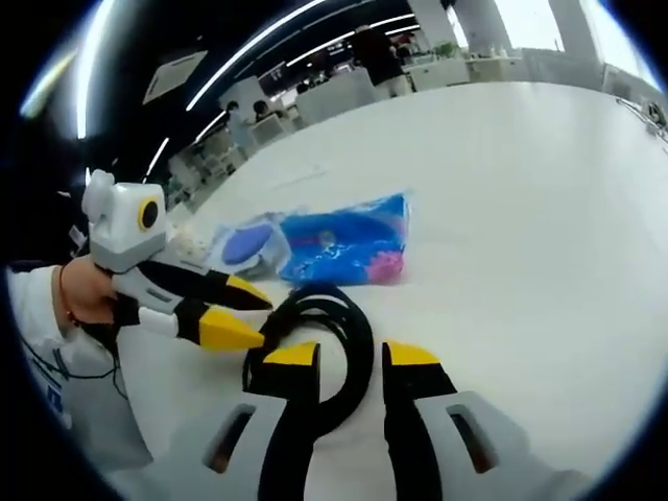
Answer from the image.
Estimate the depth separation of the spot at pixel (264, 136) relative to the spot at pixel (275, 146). About 1.65 m
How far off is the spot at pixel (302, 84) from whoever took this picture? About 2.75 m
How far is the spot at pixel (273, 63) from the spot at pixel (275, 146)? About 4.65 m
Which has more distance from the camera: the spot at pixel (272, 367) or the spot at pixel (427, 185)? The spot at pixel (427, 185)
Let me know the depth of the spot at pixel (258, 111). About 2.53 m
